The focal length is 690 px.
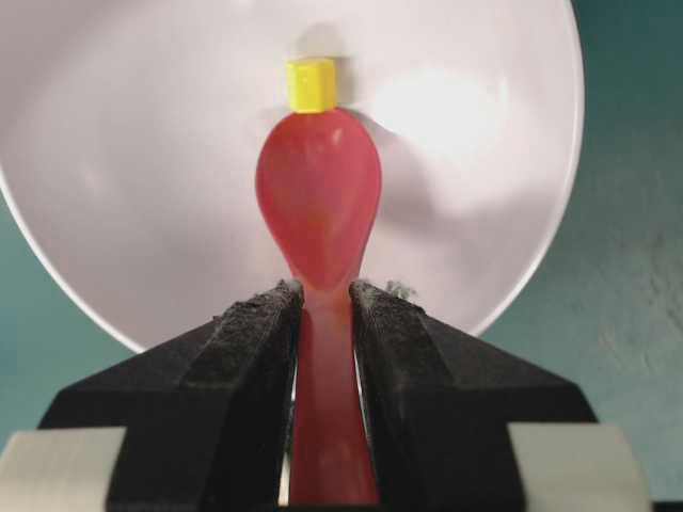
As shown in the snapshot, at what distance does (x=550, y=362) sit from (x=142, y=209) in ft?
0.526

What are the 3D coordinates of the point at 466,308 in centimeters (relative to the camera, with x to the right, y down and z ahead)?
(3.4, 1.1, 18.1)

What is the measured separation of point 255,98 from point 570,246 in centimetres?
11.9

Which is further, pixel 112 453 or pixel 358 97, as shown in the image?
pixel 358 97

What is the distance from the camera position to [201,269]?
21.6cm

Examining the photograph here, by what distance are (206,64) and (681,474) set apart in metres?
0.239

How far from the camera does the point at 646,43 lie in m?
0.209

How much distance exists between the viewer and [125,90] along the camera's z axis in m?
0.208

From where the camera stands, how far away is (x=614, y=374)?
263 millimetres

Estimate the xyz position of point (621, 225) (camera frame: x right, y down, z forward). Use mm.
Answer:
(97, -14, 236)

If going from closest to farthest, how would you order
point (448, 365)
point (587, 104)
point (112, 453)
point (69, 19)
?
point (112, 453) → point (448, 365) → point (69, 19) → point (587, 104)

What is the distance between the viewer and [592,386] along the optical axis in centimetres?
26.7

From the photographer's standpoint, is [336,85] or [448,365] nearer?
[448,365]

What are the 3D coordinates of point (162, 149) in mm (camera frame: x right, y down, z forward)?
(-55, -37, 220)

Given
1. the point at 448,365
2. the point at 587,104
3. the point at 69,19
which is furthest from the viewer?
the point at 587,104

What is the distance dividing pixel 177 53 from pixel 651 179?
157 millimetres

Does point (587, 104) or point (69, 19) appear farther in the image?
point (587, 104)

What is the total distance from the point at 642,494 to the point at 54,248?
0.168 meters

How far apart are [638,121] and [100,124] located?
0.166 m

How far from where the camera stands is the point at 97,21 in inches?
7.65

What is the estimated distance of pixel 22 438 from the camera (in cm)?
7.3

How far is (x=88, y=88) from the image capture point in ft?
0.654

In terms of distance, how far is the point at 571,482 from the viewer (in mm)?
69
